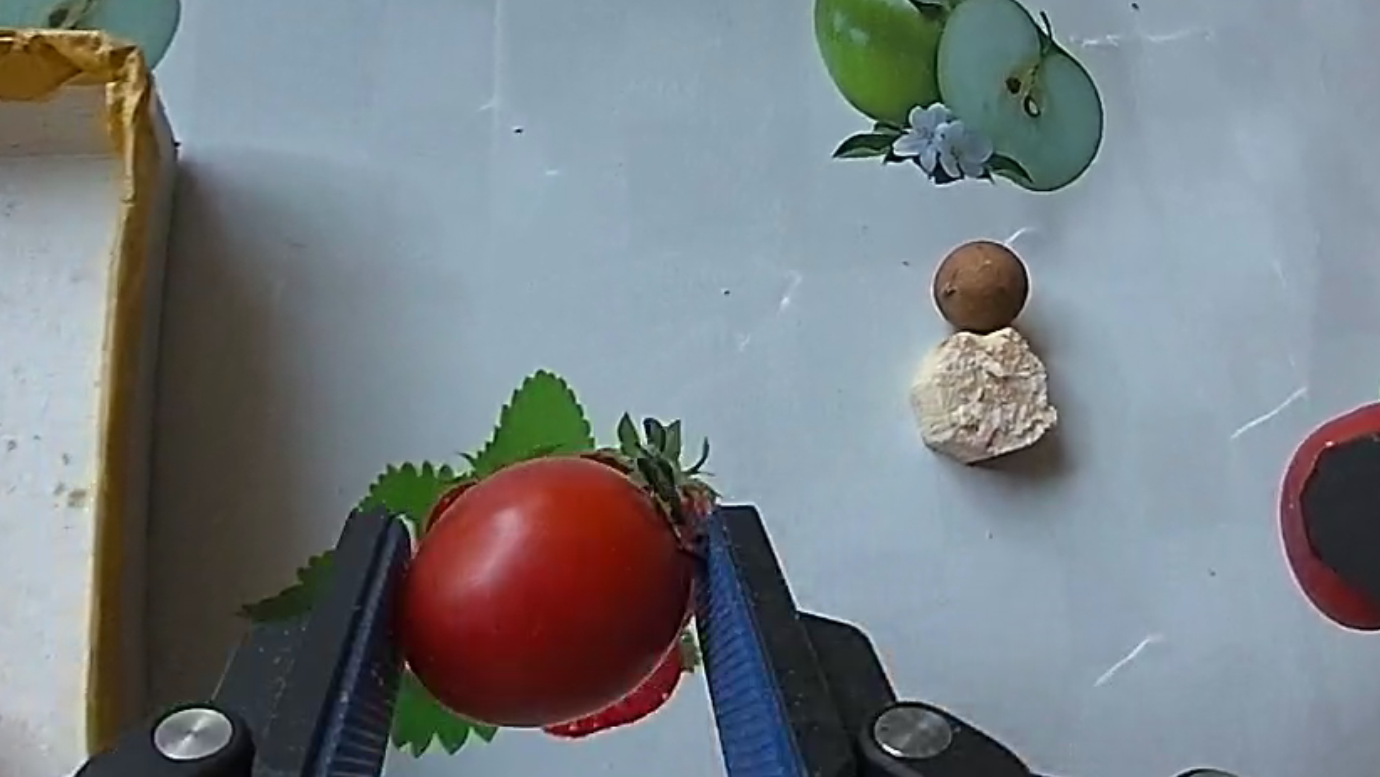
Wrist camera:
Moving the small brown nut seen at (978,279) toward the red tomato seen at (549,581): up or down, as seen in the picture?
Down.
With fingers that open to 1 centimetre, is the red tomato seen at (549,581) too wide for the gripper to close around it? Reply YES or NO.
YES.
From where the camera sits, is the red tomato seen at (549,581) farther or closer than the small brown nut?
Closer.
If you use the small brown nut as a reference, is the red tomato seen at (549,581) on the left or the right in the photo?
Left.
